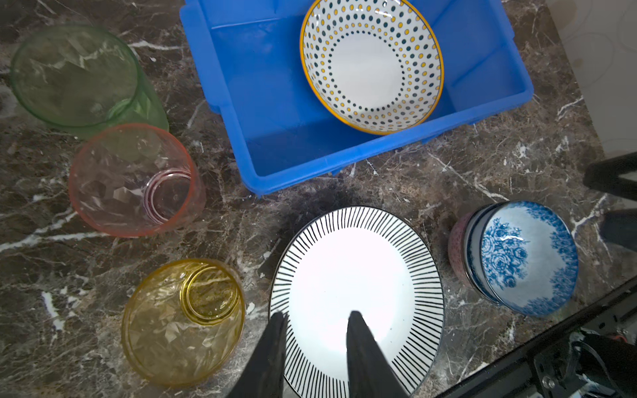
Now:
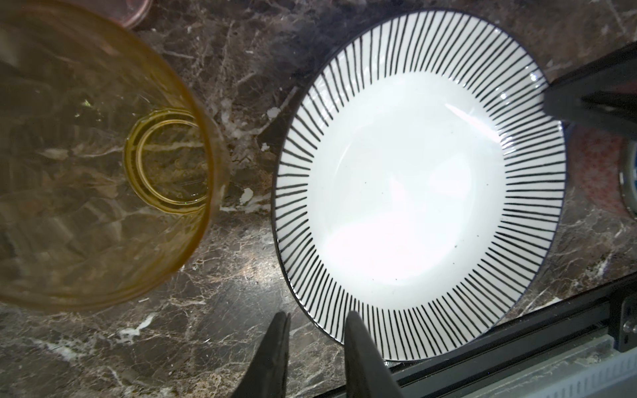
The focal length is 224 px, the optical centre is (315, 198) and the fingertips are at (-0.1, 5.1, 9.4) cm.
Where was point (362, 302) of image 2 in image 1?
[328, 377]
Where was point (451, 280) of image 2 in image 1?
[390, 354]
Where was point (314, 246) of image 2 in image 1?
[294, 338]
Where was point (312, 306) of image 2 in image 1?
[293, 381]
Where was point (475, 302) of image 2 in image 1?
[406, 370]
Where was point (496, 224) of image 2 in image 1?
[413, 311]
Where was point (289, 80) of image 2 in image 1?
[275, 235]
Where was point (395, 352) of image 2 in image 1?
out of view
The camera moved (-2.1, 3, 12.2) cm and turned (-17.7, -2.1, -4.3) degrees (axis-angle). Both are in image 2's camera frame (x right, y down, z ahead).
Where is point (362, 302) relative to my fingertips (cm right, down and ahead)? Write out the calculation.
Match in image 1: (328, 377)
Lens distortion: small
With the camera's turn undone = (328, 377) rotated by (17.7, 2.1, 4.3) degrees = (325, 285)
Parallax in x = 325 - 362 = -37 px
Pixels from centre = 325 - 315 = 10 px
Depth = (focal length * move right - pixels from centre * move ahead) / parallax = (224 * (-2.1) - 10 * 12.2) / (-37) = (-470.4 - 122) / (-37) = -592.4 / (-37) = 16.0 cm
Right of the camera ~ 3.3 cm
Down from the camera ~ 6.9 cm
From the fingertips = (right, down, depth) - fingertips = (3.3, 6.9, 16.0) - (-0.1, 5.1, 9.4) = (3.4, 1.8, 6.6) cm
Would the fingertips close on that exact spot? no
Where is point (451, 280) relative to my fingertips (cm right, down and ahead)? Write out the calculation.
Match in image 1: (390, 354)
Lens distortion: small
With the camera's turn undone = (390, 354) rotated by (17.7, 2.1, 4.3) degrees = (380, 273)
Parallax in x = 380 - 451 = -71 px
Pixels from centre = 380 - 315 = 65 px
Depth = (focal length * move right - pixels from centre * move ahead) / parallax = (224 * (-2.1) - 65 * 12.2) / (-71) = (-470.4 - 793) / (-71) = -1263.4 / (-71) = 17.8 cm
Right of the camera ~ 10.9 cm
Down from the camera ~ 6.0 cm
From the fingertips = (right, down, depth) - fingertips = (10.9, 6.0, 17.8) - (-0.1, 5.1, 9.4) = (11.0, 0.9, 8.4) cm
Would the fingertips close on that exact spot? no
